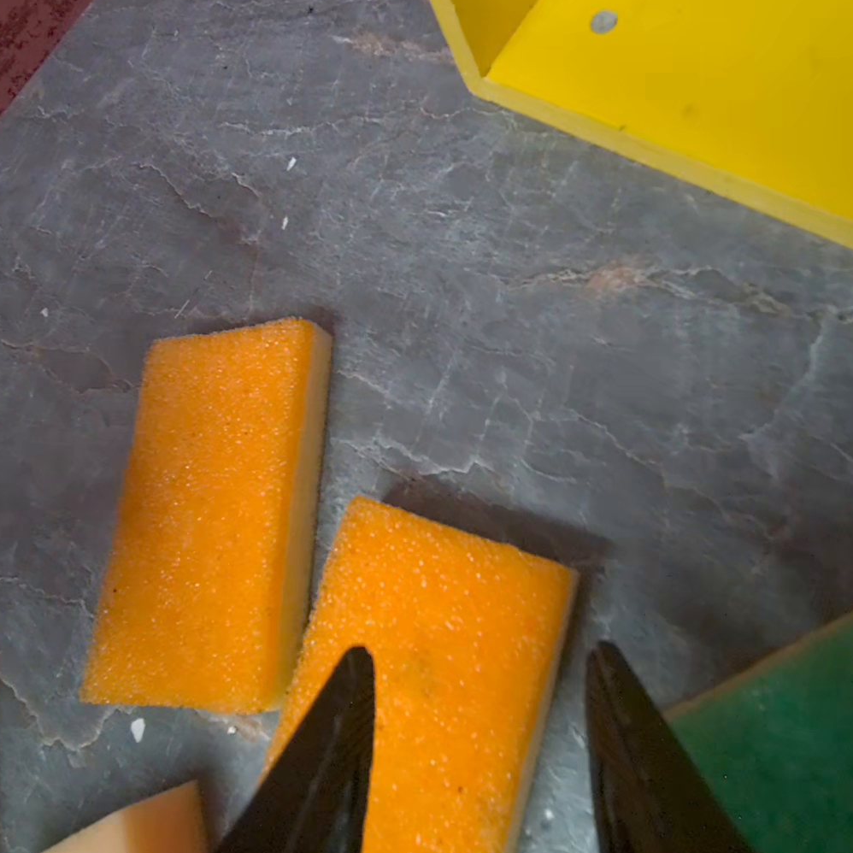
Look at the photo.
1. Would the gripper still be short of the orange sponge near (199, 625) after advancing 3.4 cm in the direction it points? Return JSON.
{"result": true}
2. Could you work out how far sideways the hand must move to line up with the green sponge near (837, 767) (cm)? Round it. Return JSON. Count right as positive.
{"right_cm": 8}
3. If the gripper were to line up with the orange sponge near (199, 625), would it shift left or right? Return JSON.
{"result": "left"}
